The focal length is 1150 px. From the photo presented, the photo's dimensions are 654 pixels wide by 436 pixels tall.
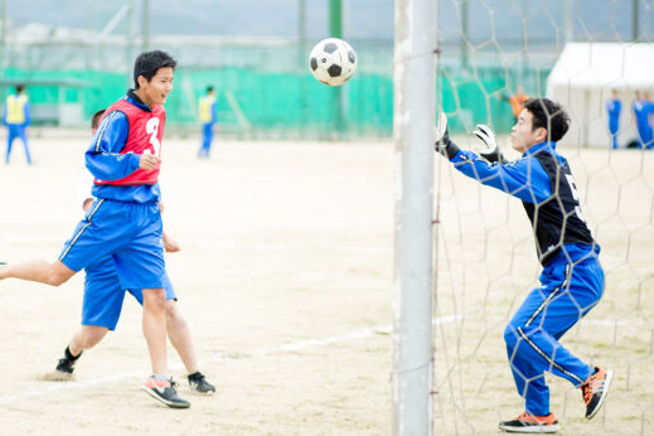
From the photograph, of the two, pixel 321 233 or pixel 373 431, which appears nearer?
pixel 373 431

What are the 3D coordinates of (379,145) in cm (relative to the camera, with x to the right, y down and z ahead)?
(169, -231, 3667)

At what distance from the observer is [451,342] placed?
745 centimetres

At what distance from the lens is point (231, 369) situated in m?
6.79

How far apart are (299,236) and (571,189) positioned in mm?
7615

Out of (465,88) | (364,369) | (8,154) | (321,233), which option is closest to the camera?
(364,369)

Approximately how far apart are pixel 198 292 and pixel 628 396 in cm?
402

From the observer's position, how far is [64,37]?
207 ft

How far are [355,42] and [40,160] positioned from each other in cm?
1917

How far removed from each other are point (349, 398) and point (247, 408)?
571 millimetres

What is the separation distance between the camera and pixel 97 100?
140ft

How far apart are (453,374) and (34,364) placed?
245 cm

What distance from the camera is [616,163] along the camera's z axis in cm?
2871

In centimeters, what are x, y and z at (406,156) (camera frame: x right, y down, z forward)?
(23, -18, 339)

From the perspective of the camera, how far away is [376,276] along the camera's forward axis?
33.5 feet

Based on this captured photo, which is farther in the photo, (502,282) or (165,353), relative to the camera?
(502,282)

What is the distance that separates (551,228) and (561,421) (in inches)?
40.3

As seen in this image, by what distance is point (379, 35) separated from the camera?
45710mm

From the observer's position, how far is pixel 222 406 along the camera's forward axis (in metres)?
5.98

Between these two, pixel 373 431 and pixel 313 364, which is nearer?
pixel 373 431

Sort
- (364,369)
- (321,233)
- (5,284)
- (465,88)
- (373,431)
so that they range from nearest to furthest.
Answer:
1. (373,431)
2. (364,369)
3. (5,284)
4. (321,233)
5. (465,88)

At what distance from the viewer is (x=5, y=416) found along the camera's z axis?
5.65 meters

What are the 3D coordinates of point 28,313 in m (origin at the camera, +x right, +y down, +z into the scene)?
(-2.17, 0.69, 8.35)
